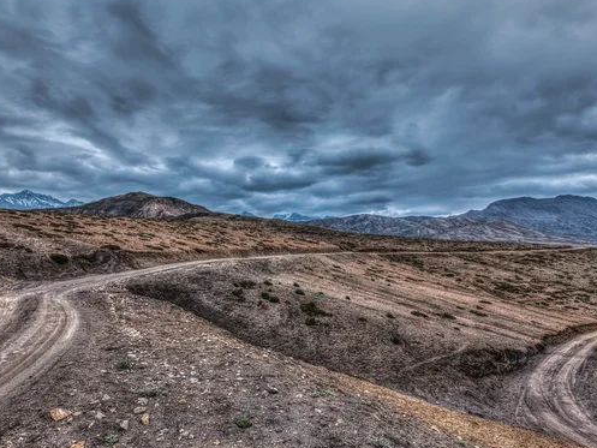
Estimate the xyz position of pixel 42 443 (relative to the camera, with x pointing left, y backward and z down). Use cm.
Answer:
(756, -1056, 651)

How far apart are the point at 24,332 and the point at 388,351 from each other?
24913mm

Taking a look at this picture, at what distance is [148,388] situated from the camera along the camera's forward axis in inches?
572

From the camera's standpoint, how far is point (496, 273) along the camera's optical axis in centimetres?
8091

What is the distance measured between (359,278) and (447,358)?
22.8 m

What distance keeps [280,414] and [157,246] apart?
141 ft

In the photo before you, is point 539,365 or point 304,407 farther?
point 539,365

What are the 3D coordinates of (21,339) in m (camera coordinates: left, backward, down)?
(14.72, -18.93, 6.14)

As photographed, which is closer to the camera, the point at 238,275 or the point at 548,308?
the point at 238,275

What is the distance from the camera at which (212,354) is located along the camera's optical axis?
1947 centimetres

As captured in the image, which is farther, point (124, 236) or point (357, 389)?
point (124, 236)

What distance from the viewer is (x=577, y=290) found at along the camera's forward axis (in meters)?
71.8

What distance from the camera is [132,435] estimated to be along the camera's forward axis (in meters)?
11.5

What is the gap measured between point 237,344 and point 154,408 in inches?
414

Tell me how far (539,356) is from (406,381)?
1786 cm

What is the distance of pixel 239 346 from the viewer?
22.9 m

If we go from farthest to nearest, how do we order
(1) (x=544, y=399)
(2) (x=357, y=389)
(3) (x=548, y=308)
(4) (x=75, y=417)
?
1. (3) (x=548, y=308)
2. (1) (x=544, y=399)
3. (2) (x=357, y=389)
4. (4) (x=75, y=417)

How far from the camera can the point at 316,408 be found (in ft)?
48.8

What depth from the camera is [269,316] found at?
31129 mm

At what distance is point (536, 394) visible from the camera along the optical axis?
2851 centimetres

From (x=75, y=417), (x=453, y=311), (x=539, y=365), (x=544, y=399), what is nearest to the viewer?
(x=75, y=417)

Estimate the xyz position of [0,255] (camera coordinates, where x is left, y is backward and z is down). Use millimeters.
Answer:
(29130, -34826, 3108)

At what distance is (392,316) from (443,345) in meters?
5.28
